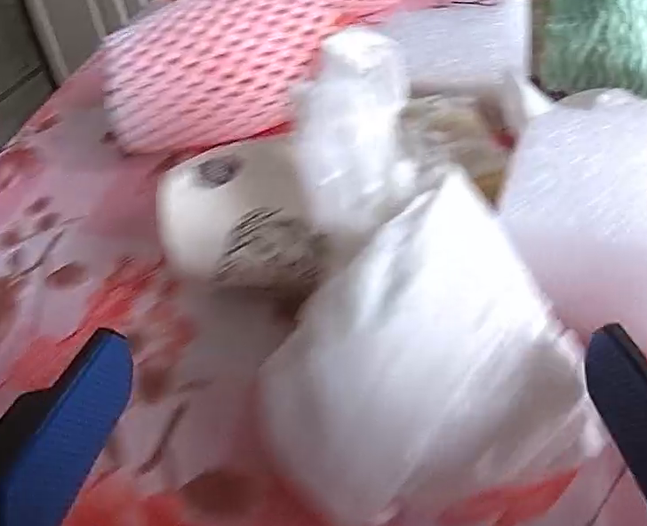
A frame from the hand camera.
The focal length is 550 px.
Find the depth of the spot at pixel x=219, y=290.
~21.0 centimeters

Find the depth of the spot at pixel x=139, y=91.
~23.4 centimeters

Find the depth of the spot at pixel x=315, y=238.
~16.9 centimeters

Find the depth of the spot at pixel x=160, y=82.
~23.3 centimeters

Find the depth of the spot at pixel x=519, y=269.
~13.0 centimeters

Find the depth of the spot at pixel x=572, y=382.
~11.5 centimeters

